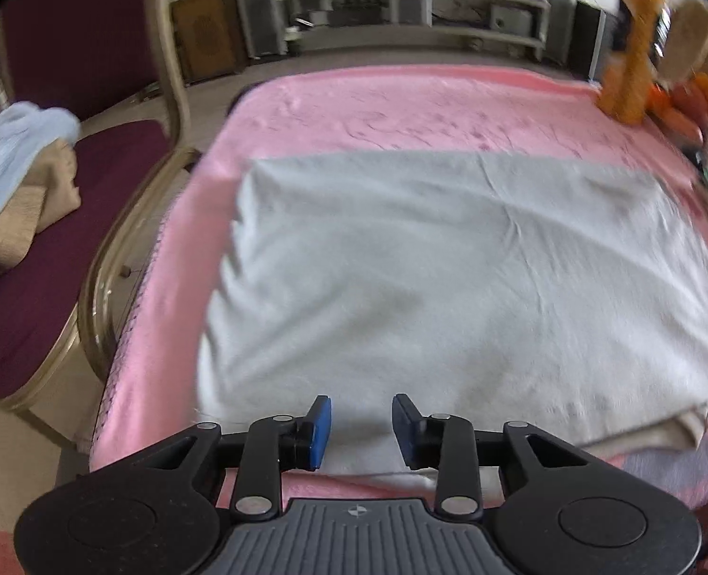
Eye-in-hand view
If I'm looking through this camera, how far away is the spot at pixel (137, 143)? Answer: Looks like 305 millimeters.
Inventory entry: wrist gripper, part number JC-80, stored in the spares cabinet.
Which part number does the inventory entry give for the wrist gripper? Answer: The wrist gripper's part number is JC-80.
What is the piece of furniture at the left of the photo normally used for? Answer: It is a chair, normally used for sitting on.
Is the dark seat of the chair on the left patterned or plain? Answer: The chair's seat looks plain, in a dark maroon colour.
Let me know whether the pink blanket at (403, 109) is farther from the camera than 200 millimeters. Reply YES or NO. Answer: YES.
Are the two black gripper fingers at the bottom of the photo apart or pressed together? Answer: The gripper fingers are apart, with a gap between them.
camera to the white garment at (451, 279) distance pls Answer: 196 millimeters, roughly.
